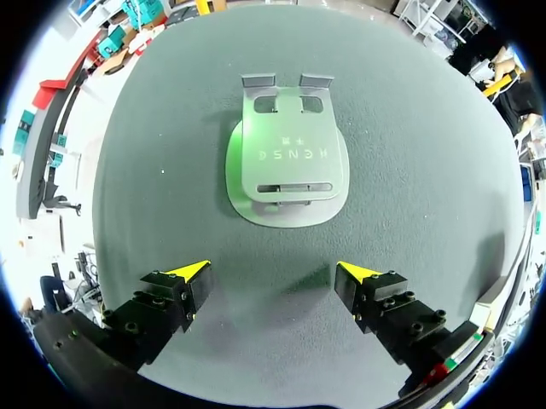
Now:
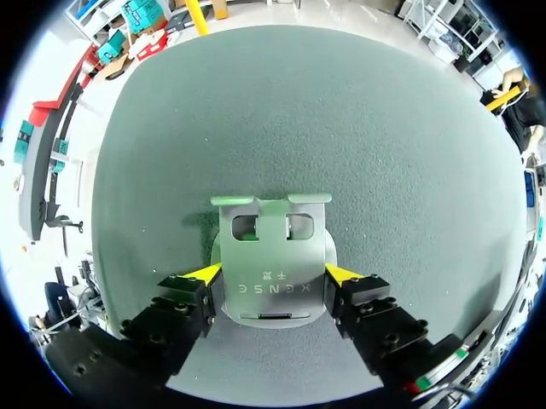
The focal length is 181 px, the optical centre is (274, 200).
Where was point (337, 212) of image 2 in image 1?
[341, 111]
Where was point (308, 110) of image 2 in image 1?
[310, 51]
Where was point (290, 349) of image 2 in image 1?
[310, 262]
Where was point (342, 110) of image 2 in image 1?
[336, 53]
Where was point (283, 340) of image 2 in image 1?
[302, 246]
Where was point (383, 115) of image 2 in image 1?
[369, 60]
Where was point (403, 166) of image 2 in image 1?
[391, 92]
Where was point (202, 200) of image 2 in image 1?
[224, 102]
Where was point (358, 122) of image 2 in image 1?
[350, 61]
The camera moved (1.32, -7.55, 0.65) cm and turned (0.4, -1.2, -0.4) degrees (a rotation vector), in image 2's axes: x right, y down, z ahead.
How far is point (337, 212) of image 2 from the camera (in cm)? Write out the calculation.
In image 1: (341, 111)
Lens distortion: too large to triangulate
Estimated depth ≈ 11.4 cm
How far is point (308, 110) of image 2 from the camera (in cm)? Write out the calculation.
In image 1: (310, 51)
Lens distortion: too large to triangulate
Estimated depth ≈ 12.0 cm
